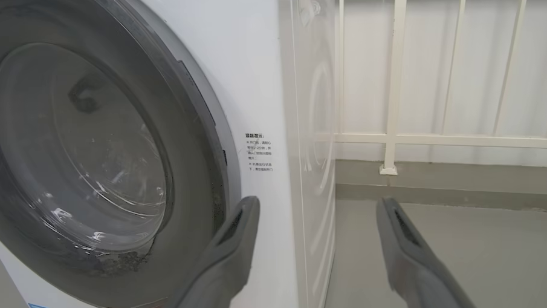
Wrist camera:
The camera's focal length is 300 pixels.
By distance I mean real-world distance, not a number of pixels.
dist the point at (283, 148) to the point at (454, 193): 94.3 cm
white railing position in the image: (465, 140)
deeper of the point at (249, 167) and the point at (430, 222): The point at (430, 222)
